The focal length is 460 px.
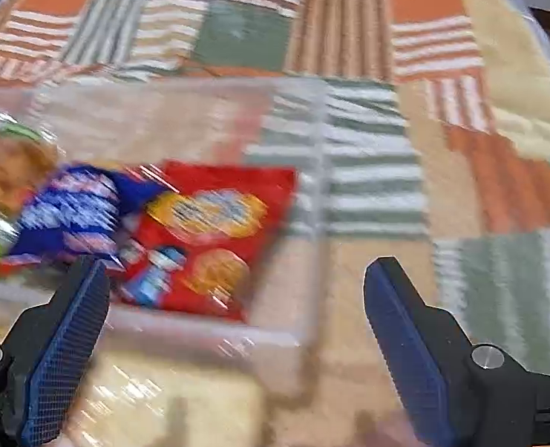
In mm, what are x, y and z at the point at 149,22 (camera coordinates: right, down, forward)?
(-153, -244, 508)

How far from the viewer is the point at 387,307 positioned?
9.8 cm

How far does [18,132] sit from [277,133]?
19.2 cm

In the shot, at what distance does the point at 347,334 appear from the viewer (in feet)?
0.765

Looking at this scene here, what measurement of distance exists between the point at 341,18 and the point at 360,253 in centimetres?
38.3

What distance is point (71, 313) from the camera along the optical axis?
0.289 ft

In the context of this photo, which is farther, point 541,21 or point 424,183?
point 541,21

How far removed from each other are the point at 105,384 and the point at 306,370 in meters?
0.096

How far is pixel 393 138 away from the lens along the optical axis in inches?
14.40

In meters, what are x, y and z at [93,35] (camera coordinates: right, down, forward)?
(-0.236, -0.241, 0.526)

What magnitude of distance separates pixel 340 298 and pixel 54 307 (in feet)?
0.587

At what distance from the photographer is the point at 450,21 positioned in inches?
19.12

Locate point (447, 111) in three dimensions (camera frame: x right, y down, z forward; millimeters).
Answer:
(179, -109, 437)

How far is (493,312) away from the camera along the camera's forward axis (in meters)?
0.229

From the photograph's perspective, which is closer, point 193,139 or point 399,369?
point 399,369

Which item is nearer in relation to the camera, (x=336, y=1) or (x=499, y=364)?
(x=499, y=364)

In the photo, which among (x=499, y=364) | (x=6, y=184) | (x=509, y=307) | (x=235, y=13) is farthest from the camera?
(x=235, y=13)

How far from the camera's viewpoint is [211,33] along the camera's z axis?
495mm

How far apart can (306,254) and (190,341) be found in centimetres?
11.0

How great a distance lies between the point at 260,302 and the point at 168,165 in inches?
4.30

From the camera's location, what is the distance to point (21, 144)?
0.267 meters

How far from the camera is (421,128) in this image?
38.0 cm

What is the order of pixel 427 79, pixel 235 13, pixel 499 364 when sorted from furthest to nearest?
pixel 235 13, pixel 427 79, pixel 499 364
